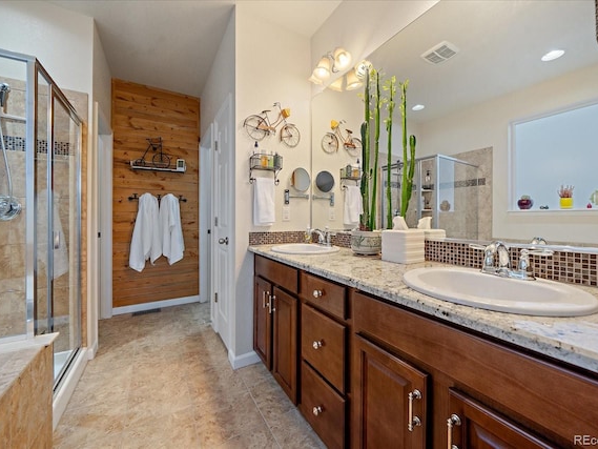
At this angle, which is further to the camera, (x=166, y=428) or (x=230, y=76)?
(x=230, y=76)

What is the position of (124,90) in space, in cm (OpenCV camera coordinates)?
(-197, -151, 307)

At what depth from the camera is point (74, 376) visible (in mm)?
1723

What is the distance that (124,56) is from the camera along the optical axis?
8.60ft

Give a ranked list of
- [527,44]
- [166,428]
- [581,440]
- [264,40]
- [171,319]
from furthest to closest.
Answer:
1. [171,319]
2. [264,40]
3. [166,428]
4. [527,44]
5. [581,440]

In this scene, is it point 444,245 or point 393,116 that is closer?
point 444,245

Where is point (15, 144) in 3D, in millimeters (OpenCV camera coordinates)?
(-1899, -535, 1838)

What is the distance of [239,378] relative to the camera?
5.95 ft

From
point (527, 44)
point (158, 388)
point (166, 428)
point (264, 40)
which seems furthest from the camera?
point (264, 40)

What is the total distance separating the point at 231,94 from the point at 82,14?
1320 millimetres

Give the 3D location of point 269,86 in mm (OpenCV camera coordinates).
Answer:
(-223, -1066, 2068)

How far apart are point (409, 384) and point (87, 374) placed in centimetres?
217

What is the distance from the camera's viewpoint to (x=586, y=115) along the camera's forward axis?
0.81 meters

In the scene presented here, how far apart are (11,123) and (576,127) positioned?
3000 mm

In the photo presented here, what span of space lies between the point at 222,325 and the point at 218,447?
1.11m

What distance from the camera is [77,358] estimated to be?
1.91 metres

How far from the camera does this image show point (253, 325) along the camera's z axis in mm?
1965

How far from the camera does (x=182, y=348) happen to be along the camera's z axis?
223cm

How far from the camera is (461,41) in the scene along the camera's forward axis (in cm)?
120

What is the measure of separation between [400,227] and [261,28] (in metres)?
1.86

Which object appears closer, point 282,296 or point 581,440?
point 581,440

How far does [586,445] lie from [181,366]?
214 cm

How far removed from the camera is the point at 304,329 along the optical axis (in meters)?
1.30
